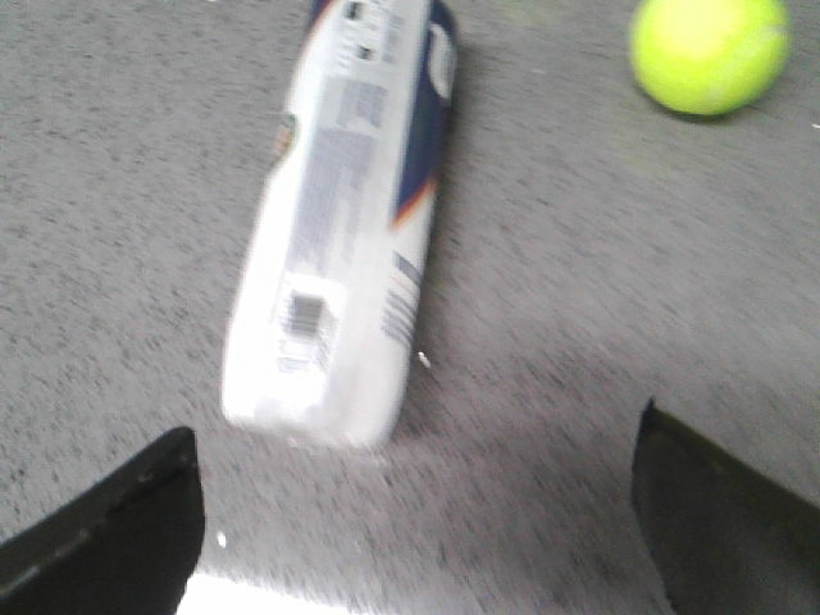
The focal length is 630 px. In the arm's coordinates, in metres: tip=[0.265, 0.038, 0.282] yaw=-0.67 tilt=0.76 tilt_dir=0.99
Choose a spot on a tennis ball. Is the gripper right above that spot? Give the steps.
Tennis ball: at (705, 57)
Where the gripper would land: (455, 520)
Offset right in the picture ~ 0.124 m
Offset up in the picture ~ 0.193 m
Picture right, in the arm's axes = (cos(yaw), sin(yaw)) = (cos(-0.67), sin(-0.67)) = (0.784, -0.621)
Picture up, in the arm's axes = (-sin(yaw), cos(yaw)) = (0.621, 0.784)
Move = offset right * picture right + offset up * picture up = 0.124 * (0.784, -0.621) + 0.193 * (0.621, 0.784) = (0.217, 0.074) m
Target = tip + move = (0.265, 0.038) + (0.217, 0.074) = (0.482, 0.112) m
Length of the move = sqrt(0.217**2 + 0.074**2) = 0.229 m
Lined up (within 0.02 m)? 0.229 >= 0.02, so no
